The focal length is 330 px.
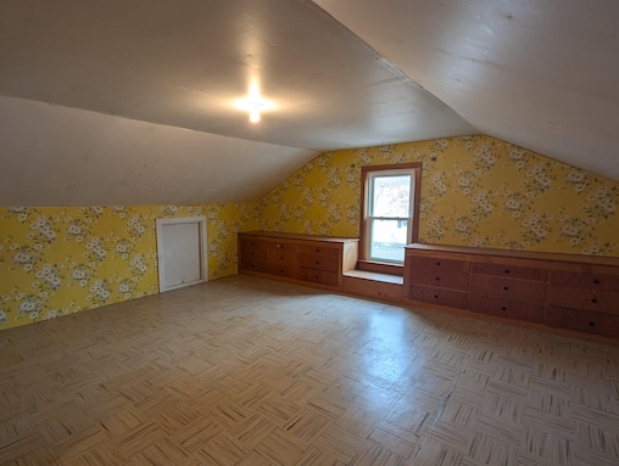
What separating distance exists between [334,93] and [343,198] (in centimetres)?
289

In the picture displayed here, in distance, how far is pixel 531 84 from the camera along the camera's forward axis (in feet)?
4.71

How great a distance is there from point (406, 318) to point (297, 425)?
84.3 inches

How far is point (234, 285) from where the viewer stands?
5150mm

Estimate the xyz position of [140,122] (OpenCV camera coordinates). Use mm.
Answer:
(-1586, -1029, 3036)

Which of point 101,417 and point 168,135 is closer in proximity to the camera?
point 101,417

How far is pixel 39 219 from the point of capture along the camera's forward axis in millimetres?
3503

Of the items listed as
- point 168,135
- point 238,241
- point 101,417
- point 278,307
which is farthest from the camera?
point 238,241

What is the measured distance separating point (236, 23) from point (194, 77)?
0.71m

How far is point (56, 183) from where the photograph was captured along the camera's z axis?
10.6ft

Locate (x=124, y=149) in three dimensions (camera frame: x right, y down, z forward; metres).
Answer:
(-1.87, -0.84, 3.25)

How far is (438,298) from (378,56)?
3008 millimetres

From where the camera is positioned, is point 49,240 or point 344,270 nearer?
point 49,240

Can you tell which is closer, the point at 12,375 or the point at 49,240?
the point at 12,375

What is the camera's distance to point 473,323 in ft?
11.8

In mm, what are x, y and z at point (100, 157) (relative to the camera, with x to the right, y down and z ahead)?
(-2096, -747, 3207)

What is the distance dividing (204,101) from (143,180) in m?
1.89

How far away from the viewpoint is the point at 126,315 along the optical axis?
374cm

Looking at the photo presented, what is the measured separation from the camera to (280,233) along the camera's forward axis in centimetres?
581

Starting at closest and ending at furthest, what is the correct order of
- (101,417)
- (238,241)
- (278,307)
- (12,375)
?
1. (101,417)
2. (12,375)
3. (278,307)
4. (238,241)

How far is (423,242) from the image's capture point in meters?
4.45

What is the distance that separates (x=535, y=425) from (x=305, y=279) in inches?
136

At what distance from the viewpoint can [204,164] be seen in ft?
13.8
